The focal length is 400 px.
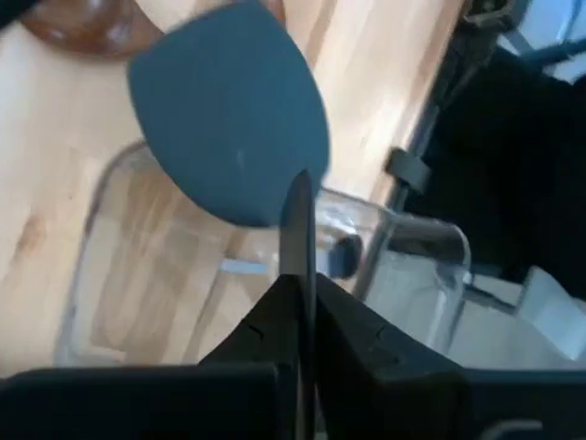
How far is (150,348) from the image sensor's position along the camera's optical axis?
290 millimetres

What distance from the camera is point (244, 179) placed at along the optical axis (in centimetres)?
18.7

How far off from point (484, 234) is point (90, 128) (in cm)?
74.3

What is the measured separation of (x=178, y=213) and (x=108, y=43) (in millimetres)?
117

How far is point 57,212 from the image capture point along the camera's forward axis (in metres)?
0.242

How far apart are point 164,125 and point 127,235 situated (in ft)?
0.431

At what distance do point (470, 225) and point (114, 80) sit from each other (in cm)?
69.4

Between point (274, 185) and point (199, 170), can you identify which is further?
point (274, 185)

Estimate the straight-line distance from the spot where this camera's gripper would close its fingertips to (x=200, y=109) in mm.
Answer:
105

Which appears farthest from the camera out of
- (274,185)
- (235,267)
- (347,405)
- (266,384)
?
(235,267)

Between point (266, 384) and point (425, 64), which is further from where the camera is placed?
point (425, 64)

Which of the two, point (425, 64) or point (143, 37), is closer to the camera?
point (143, 37)

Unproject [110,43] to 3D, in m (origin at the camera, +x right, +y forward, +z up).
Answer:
(-0.108, 0.228, 0.105)

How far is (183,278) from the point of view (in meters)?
0.295

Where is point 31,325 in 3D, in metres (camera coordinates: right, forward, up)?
(-0.170, 0.245, -0.069)

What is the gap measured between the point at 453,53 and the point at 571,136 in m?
0.427

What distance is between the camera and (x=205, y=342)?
12.33 inches

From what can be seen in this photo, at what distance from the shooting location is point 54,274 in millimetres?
247

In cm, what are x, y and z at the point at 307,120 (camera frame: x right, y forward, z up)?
(0.8, 22.7, 5.7)

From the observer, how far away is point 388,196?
1.280 feet

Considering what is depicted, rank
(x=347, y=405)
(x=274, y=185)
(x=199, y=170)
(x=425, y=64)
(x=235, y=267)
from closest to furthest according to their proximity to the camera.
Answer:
(x=347, y=405)
(x=199, y=170)
(x=274, y=185)
(x=235, y=267)
(x=425, y=64)

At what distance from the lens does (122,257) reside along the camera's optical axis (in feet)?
0.879

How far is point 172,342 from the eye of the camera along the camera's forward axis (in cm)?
29.8

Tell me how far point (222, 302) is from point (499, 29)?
1.129 feet

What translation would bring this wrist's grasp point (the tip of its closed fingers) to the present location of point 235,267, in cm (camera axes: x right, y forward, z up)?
(-5.1, 20.6, -1.8)

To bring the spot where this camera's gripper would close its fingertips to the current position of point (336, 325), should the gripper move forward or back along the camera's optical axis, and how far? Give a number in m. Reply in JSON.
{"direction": "back", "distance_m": 0.035}

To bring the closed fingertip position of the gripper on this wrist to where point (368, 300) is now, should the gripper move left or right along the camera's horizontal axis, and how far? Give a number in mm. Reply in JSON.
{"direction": "right", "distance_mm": 70}
